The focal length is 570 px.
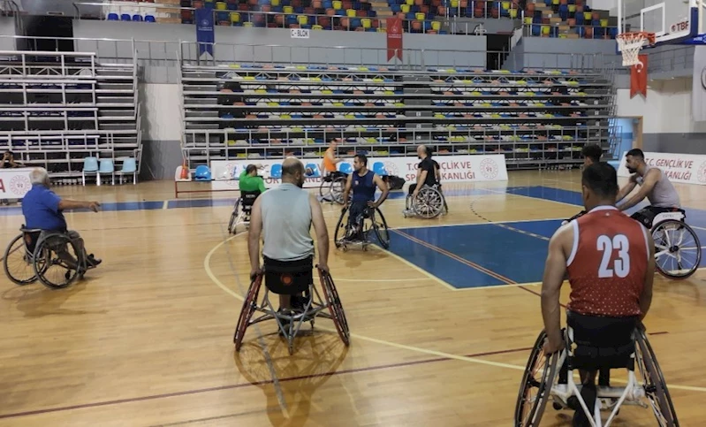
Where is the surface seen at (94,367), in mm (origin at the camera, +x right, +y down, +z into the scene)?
(-1740, 1037, 3867)

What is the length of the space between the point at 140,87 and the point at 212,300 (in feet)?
48.7

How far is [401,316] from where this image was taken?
15.9ft

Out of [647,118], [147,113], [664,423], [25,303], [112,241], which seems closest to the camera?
[664,423]

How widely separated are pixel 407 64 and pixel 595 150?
52.1 ft

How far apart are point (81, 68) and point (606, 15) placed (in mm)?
20163

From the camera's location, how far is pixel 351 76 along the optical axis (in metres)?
19.7

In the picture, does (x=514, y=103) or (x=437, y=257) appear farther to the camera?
(x=514, y=103)

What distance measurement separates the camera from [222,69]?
59.7 ft

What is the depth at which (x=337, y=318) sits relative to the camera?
13.7 ft

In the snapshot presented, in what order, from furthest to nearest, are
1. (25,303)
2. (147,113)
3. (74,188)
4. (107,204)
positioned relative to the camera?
(147,113) > (74,188) > (107,204) > (25,303)

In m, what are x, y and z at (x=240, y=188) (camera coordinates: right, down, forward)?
(-1.69, -0.37, 8.64)

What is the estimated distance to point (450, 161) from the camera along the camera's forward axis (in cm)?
1648

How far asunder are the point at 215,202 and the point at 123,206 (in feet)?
6.31

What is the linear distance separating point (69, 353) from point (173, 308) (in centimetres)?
114

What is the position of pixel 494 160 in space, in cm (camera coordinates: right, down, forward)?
(421, -158, 1708)

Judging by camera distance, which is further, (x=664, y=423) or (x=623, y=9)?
(x=623, y=9)

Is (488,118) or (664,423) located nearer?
(664,423)

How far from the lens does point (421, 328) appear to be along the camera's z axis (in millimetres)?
4539

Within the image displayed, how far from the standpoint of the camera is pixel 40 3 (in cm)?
1816

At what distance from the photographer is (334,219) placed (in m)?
10.0

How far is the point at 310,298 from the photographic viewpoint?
4.27 metres

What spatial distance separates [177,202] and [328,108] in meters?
7.56
